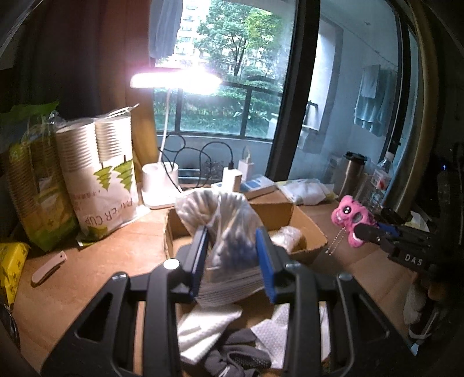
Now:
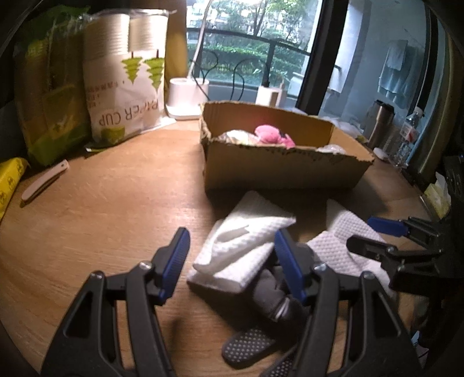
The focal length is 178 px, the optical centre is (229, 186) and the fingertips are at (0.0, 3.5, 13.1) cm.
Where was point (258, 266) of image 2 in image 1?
[208, 348]
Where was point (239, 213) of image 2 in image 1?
[196, 313]
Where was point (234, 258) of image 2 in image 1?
[191, 345]
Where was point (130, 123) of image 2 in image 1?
[111, 222]
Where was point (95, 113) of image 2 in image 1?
[81, 215]
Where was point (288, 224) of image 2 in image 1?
[232, 320]
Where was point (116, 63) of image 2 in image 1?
[90, 176]
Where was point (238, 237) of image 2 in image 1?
[194, 332]
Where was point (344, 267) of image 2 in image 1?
[281, 344]
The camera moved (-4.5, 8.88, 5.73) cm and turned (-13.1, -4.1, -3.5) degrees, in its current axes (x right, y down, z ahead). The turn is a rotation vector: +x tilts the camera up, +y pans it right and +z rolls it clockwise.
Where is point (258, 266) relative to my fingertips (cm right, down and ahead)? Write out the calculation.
In image 1: (208, 348)
Lens distortion: too large to triangulate
Depth by eye ~ 11.6 cm
Right of the camera ~ 2.0 cm
Down from the camera ~ 5.6 cm
Offset = (right, down, depth) - fingertips = (2.0, 5.6, 11.6) - (0.0, 3.5, 13.1) = (2.0, 2.1, -1.5) cm
Between the fingers? maybe
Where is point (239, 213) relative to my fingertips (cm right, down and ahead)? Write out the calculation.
In image 1: (196, 313)
Lens distortion: too large to triangulate
Depth by eye ~ 16.1 cm
Right of the camera = (x - centre x) * depth / focal length = (239 - 229) * 16.1 / 178 = 0.9 cm
Down from the camera = (y - centre y) * depth / focal length = (213 - 186) * 16.1 / 178 = 2.4 cm
Offset = (right, down, depth) - fingertips = (0.9, 2.4, 16.1) - (0.0, 3.5, 13.1) = (0.9, -1.1, 3.0) cm
Between the fingers? no
